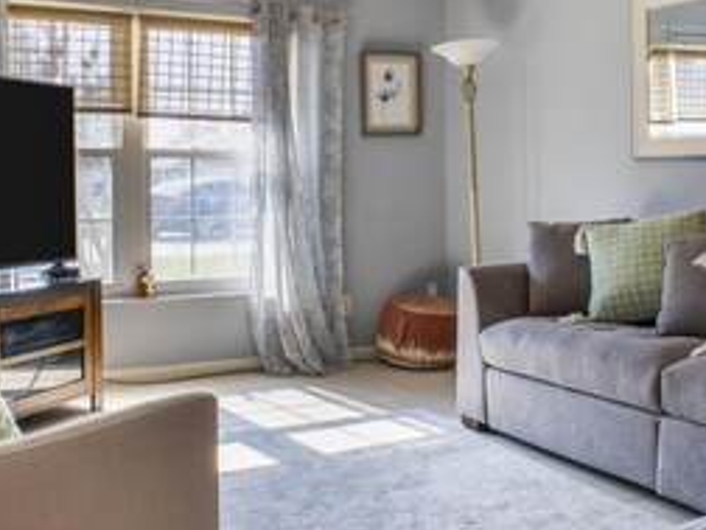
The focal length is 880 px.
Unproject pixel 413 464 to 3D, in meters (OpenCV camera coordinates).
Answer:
(0.23, 0.74, 3.40)

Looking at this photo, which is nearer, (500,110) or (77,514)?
(77,514)

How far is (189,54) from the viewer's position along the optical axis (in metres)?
4.70

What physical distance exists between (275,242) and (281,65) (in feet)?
3.19

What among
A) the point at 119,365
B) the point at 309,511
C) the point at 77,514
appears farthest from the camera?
the point at 119,365

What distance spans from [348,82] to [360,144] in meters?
0.37

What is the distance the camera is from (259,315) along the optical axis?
4.90m

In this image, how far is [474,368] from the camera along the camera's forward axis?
3.84m

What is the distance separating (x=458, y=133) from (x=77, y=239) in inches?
94.2

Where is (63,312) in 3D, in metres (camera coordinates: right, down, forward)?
(-1.26, 0.20, 3.87)

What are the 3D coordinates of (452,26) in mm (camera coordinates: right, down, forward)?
(614, -1482, 5367)

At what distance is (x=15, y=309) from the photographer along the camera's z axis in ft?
11.7

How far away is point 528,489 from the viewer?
3121mm

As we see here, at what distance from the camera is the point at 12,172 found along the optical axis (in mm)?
3856

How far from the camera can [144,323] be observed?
15.5 ft

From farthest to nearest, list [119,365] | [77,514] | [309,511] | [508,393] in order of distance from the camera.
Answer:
[119,365] > [508,393] > [309,511] > [77,514]

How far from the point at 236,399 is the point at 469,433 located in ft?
3.94

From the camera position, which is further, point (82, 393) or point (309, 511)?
point (82, 393)

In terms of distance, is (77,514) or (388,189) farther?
(388,189)

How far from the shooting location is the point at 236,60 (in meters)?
4.82

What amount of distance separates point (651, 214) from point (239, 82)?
7.49ft

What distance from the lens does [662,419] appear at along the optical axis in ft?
9.69

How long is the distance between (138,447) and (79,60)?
133 inches
